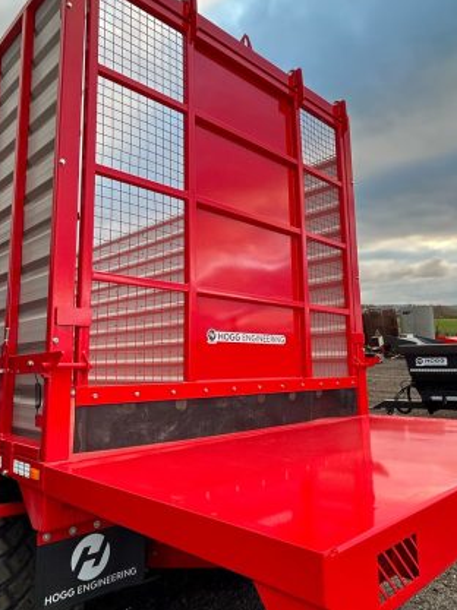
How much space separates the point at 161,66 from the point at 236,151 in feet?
2.15

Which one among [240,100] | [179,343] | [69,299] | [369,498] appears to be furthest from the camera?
[240,100]

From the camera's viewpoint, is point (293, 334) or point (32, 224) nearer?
point (32, 224)

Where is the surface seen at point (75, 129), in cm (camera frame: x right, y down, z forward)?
(-68, -78, 228)

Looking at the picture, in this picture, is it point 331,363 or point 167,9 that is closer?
point 167,9

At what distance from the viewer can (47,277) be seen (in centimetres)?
225

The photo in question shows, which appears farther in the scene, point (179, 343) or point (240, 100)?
point (240, 100)

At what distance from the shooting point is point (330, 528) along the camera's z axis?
4.31ft

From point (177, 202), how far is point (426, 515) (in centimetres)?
190

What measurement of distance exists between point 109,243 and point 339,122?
8.08 ft

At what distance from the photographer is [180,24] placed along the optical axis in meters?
2.90

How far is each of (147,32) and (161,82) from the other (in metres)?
0.26

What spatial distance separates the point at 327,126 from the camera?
4000 millimetres

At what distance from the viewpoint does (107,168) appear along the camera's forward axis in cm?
242

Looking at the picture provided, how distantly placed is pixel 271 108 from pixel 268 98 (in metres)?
0.07

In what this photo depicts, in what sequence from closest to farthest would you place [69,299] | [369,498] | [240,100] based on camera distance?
[369,498]
[69,299]
[240,100]

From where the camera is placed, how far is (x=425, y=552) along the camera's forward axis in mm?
1477

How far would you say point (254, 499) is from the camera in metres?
1.63

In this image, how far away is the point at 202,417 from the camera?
267 cm

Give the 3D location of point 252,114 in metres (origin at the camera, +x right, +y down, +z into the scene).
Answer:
(0.15, -1.22, 3.32)

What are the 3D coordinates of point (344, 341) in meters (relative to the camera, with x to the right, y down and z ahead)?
(0.84, 0.25, 3.87)

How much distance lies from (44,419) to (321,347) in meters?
2.11

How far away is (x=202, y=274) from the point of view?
283 centimetres
